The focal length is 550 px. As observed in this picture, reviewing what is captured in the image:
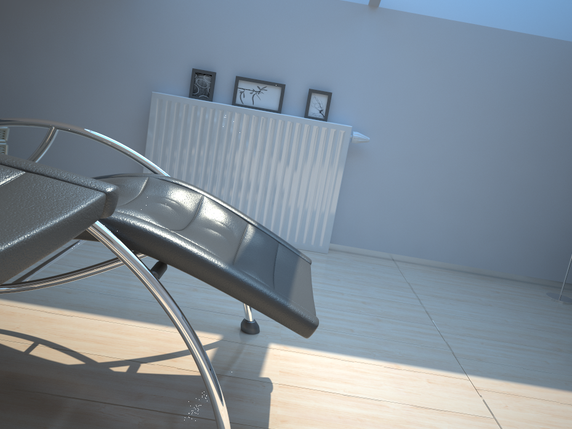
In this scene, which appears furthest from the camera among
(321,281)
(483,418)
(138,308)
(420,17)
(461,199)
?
(461,199)

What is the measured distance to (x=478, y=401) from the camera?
1.85m

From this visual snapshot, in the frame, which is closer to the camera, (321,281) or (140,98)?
(321,281)

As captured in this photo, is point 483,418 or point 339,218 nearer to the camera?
point 483,418

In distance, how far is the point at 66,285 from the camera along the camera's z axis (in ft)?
7.32

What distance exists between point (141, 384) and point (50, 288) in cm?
79

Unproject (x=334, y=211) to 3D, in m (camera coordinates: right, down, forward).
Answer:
(0.30, -0.02, 3.35)

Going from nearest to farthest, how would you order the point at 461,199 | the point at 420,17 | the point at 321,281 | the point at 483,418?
the point at 483,418
the point at 321,281
the point at 420,17
the point at 461,199

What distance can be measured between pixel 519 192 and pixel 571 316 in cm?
84

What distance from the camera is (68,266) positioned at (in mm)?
2445

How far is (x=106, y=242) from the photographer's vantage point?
48.6 inches

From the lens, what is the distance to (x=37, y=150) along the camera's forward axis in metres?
1.96

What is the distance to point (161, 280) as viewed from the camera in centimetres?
247

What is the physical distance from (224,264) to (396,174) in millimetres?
2282

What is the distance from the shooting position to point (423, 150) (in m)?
3.39

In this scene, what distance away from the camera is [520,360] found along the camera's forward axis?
7.40 feet

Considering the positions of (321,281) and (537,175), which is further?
(537,175)

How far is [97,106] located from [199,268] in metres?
2.40

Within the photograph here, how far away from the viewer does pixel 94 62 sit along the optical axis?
3.31m

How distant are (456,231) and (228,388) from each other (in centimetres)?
227

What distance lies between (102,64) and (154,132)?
0.53 metres

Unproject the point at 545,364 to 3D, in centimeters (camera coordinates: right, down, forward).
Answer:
(108, 63, 226)

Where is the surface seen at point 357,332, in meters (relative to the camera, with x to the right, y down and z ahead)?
(0.30, 0.49, 2.26)
